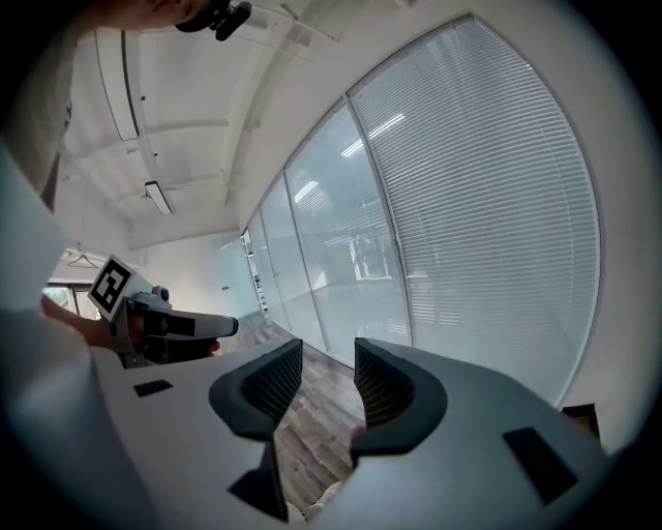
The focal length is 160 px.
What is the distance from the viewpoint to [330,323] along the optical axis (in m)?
1.634

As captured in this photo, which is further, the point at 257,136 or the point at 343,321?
the point at 257,136

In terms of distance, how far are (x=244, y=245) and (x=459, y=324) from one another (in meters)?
4.659

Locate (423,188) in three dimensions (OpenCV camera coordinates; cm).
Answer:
(50.3, -40.6, 72.3)

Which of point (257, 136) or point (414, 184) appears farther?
point (257, 136)

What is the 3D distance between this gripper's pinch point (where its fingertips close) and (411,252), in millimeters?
907

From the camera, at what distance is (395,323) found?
3.356ft

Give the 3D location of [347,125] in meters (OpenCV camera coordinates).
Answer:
(0.124, -1.032, 0.937)

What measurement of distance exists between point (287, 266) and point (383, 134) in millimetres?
1848

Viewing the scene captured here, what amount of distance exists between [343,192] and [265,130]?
1.935 meters

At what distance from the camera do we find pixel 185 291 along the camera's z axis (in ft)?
10.090

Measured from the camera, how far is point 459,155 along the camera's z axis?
0.533 m

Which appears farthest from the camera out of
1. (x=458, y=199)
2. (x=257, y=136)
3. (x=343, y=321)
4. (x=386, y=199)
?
(x=257, y=136)

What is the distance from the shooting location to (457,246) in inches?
26.05

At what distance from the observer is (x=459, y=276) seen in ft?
2.225

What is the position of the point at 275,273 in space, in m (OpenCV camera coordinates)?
(-0.925, 0.164, 2.556)

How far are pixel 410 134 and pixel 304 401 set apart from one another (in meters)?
2.198

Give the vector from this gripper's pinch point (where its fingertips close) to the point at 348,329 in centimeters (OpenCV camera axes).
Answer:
(17.8, 58.1, 133.2)

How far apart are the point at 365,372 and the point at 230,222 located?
4869 mm

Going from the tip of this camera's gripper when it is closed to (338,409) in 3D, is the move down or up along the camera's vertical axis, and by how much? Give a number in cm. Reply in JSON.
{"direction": "down", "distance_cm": 115.5}

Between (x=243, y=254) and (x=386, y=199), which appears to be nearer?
(x=386, y=199)

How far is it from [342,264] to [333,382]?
1.188m

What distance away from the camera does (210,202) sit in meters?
3.546

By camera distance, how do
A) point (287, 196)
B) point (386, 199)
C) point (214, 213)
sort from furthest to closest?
point (214, 213) > point (287, 196) > point (386, 199)

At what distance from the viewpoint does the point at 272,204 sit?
6.916 feet

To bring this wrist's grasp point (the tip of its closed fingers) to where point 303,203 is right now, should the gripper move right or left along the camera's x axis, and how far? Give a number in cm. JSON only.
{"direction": "left", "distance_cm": 27.0}

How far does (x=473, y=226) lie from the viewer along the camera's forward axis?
58.4 centimetres
